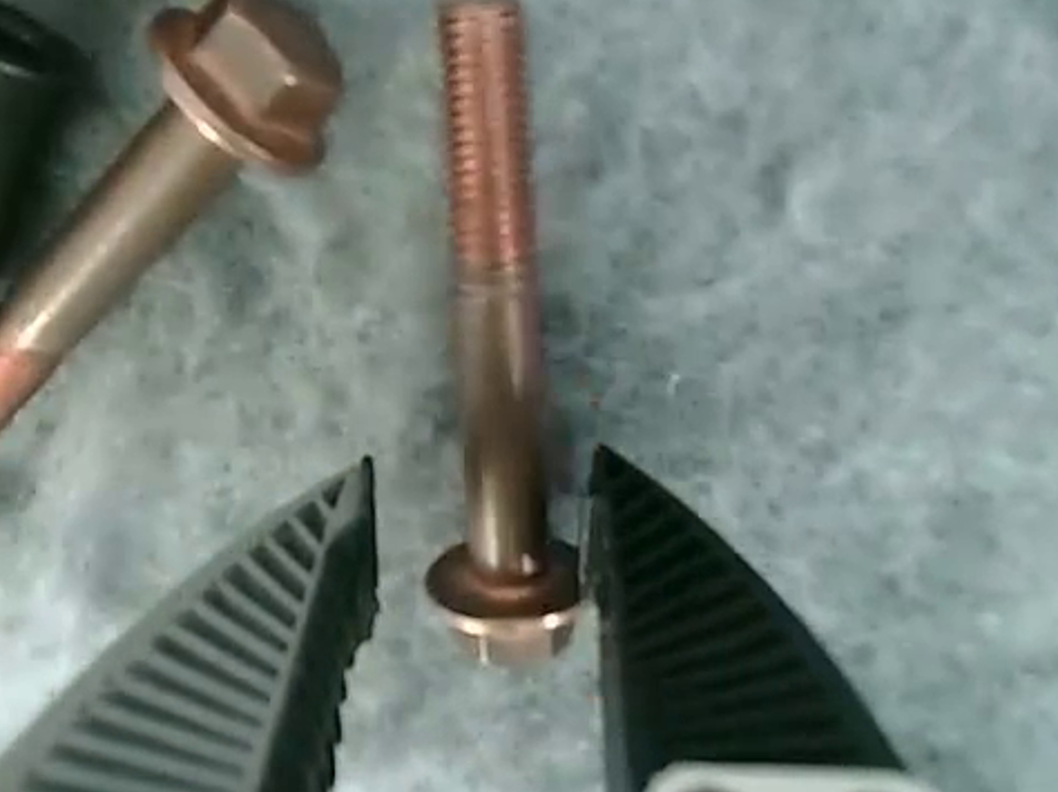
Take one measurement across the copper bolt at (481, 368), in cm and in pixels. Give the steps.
True size ≈ 7.7 cm
Edge pixels: (446, 1), (508, 645)
Size in pixels = √((508 − 446)² + (645 − 1)²) = 647 px
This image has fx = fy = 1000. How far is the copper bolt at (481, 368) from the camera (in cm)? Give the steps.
Depth = focal length × true size ÷ size in pixels = 1000 × 7.7 ÷ 647 = 11.9 cm
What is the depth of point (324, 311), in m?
0.129
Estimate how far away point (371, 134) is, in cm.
12.1
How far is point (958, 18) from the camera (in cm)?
11.4
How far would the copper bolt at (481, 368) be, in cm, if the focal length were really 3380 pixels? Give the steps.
Depth = focal length × true size ÷ size in pixels = 3380 × 7.7 ÷ 647 = 40.2 cm
